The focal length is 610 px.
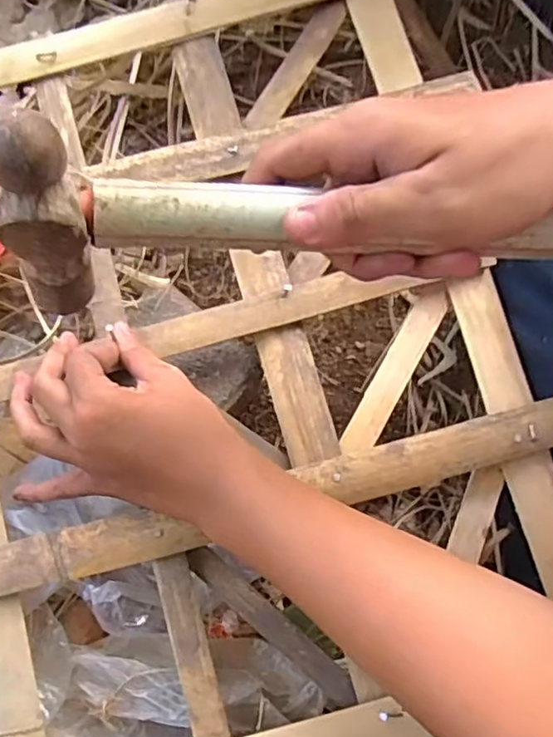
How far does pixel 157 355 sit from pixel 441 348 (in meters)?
0.231

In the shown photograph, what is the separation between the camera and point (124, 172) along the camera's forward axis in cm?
41.8

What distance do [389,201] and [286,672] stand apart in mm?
281

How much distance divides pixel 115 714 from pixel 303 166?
0.325 metres

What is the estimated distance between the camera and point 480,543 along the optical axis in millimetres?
390

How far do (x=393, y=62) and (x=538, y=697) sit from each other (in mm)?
405

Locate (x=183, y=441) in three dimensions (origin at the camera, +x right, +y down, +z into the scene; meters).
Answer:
(-0.051, 0.041, 0.315)

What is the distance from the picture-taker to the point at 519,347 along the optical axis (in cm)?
42.7

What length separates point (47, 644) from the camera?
351mm

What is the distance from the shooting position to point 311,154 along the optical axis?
10.12 inches

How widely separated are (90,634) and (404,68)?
445 millimetres

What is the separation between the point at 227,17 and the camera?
1.535 feet

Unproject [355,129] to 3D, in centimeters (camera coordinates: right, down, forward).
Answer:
(2.6, -8.7, 25.0)

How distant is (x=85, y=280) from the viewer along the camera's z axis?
0.879ft

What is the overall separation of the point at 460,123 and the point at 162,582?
27.2 centimetres

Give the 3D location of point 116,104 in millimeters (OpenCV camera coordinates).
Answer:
(-141, -219, 535)

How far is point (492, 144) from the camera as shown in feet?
0.790

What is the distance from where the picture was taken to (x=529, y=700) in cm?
24.2
